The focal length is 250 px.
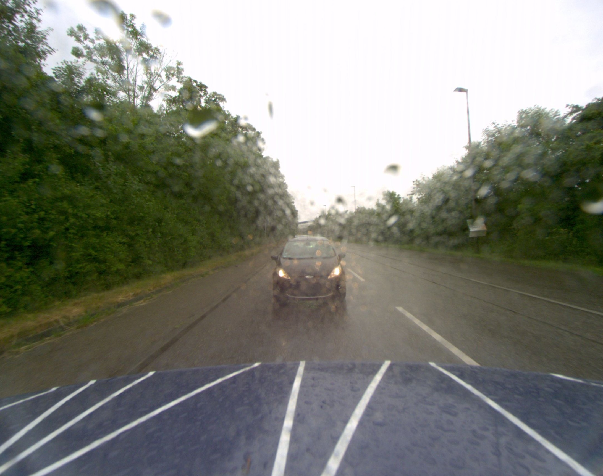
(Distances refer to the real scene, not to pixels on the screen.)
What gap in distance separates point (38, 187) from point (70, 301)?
2684 millimetres

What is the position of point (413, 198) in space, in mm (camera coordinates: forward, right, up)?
(27969, 12551, 4414)

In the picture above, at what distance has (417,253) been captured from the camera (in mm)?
19375

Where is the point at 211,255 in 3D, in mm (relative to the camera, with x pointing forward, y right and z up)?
(14756, -5231, -1019)

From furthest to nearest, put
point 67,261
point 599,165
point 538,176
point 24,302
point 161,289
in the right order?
point 538,176, point 599,165, point 161,289, point 67,261, point 24,302

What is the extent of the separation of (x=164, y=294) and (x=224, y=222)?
12.5 meters

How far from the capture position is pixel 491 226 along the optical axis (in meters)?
16.0

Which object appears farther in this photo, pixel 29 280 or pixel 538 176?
pixel 538 176

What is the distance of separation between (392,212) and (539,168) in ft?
67.8

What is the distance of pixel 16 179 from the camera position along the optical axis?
434cm

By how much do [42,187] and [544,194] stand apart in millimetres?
17321

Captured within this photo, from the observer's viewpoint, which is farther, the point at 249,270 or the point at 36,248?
the point at 249,270

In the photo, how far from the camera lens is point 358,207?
180 ft

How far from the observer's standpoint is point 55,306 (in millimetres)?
5540

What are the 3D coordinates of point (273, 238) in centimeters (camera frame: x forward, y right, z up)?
(3942, -436, -4)

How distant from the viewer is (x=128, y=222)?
25.7ft

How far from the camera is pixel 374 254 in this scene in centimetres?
1919

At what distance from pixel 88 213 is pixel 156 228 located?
3154mm

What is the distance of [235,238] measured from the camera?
1907cm

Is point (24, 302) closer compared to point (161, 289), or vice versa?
point (24, 302)

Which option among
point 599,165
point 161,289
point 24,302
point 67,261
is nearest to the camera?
point 24,302

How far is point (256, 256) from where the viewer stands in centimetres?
1989

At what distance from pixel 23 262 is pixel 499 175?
1920cm
